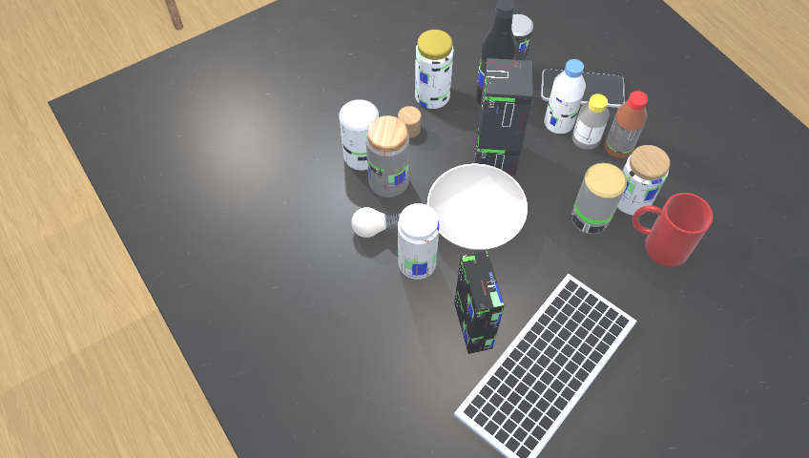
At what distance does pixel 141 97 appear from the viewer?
1449 millimetres

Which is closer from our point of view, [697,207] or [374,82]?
[697,207]

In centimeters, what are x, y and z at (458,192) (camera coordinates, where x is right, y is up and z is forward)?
(9.3, 6.4, 133.1)

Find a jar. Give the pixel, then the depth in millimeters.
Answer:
(433, 69), 1335 millimeters

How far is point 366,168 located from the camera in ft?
4.460

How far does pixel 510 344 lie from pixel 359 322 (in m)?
0.241

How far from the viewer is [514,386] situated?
1.155m

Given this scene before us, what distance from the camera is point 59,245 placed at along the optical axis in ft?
6.868

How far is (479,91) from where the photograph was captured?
141.6cm

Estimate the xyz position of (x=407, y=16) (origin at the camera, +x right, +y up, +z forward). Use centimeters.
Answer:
(0.7, 42.8, 155.4)

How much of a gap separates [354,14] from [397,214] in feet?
1.637

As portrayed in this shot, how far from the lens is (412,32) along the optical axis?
1532 millimetres

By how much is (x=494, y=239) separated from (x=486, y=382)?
0.821ft

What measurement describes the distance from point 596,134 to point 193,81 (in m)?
0.758

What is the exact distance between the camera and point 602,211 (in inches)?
48.61

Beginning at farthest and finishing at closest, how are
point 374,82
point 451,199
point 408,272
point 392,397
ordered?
point 374,82, point 451,199, point 408,272, point 392,397

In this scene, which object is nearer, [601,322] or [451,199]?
[601,322]

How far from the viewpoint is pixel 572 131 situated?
1.411 meters
